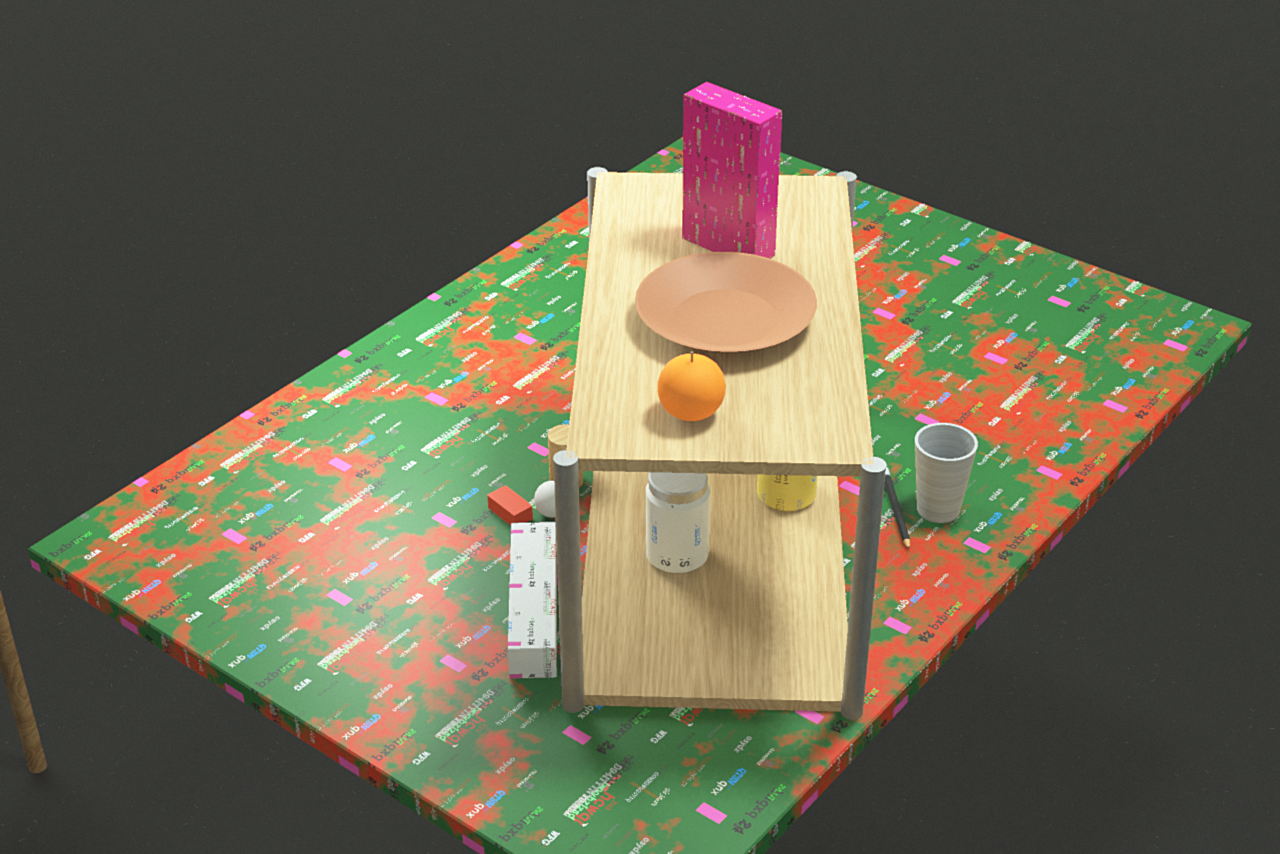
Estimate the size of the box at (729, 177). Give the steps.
Actual size: about 16.5 cm
Opposite edges: (726, 251), (733, 92)
Size in the image = sqrt((733 - 726)^2 + (251 - 92)^2) = 159 px
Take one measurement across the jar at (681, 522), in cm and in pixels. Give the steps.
Actual size: about 6.5 cm
Opposite edges: (646, 522), (709, 522)
Size in the image = 709 - 646 = 63 px
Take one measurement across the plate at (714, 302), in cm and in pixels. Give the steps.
Actual size: about 17.5 cm
Opposite edges: (635, 302), (816, 302)
Size in the image = 816 - 635 = 181 px
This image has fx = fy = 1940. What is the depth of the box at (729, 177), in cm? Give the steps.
Distance from the camera = focal length * actual size / size in the image = 1940 * 16.5 / 159 = 201.3 cm
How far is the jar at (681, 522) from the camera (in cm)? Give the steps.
Distance from the camera = focal length * actual size / size in the image = 1940 * 6.5 / 63 = 200.2 cm
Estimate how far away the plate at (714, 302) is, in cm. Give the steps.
Distance from the camera = focal length * actual size / size in the image = 1940 * 17.5 / 181 = 187.6 cm
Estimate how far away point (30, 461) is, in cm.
370.1
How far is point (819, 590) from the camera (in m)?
2.008
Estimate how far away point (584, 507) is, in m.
2.139
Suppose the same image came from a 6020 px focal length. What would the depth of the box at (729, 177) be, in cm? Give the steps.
Distance from the camera = focal length * actual size / size in the image = 6020 * 16.5 / 159 = 624.7 cm
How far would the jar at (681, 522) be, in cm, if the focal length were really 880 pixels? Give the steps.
Distance from the camera = focal length * actual size / size in the image = 880 * 6.5 / 63 = 90.8 cm
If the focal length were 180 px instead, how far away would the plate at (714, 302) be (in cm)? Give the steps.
Distance from the camera = focal length * actual size / size in the image = 180 * 17.5 / 181 = 17.4 cm
